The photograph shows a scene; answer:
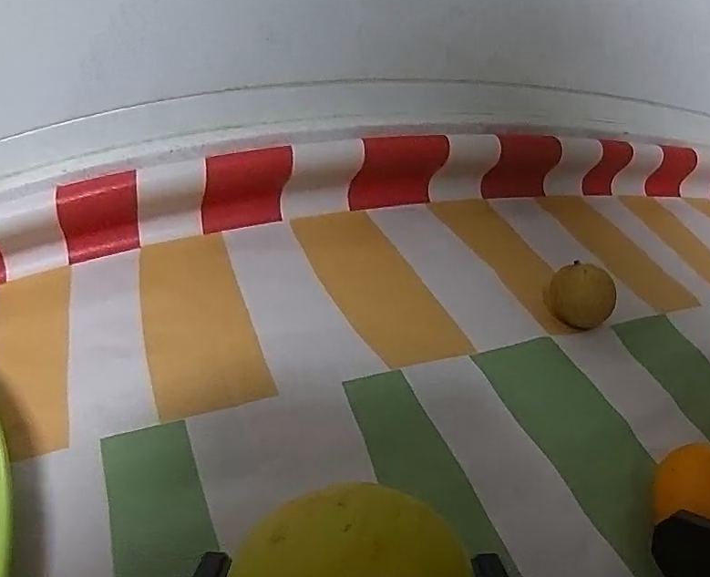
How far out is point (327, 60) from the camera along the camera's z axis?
0.844 feet

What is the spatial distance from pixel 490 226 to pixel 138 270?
170mm

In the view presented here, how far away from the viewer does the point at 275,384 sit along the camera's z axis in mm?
179

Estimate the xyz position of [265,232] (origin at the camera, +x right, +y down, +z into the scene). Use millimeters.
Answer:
(-41, -27, 258)

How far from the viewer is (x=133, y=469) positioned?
147mm

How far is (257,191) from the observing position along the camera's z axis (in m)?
0.25

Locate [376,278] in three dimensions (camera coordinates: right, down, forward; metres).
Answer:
(0.009, -0.004, 0.233)

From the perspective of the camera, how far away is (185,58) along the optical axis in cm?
23.1

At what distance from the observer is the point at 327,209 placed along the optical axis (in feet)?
0.90

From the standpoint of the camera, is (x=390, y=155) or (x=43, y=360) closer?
(x=43, y=360)

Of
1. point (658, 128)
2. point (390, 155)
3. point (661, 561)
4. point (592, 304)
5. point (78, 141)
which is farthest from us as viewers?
point (658, 128)

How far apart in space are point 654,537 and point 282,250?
0.18 metres

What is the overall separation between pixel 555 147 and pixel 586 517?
0.22 m

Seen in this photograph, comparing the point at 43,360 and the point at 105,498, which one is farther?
the point at 43,360

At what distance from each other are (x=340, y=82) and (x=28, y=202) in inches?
6.03

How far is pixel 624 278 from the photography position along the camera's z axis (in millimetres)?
255

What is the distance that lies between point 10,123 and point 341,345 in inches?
7.03

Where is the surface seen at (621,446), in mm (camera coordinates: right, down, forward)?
(89, 48, 166)

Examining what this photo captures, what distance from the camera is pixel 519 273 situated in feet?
0.81

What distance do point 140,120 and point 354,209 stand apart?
11.2 cm

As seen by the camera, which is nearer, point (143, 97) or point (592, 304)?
point (592, 304)

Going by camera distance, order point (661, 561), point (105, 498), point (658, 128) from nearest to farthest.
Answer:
point (661, 561), point (105, 498), point (658, 128)

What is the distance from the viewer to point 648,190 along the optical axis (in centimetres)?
34.9
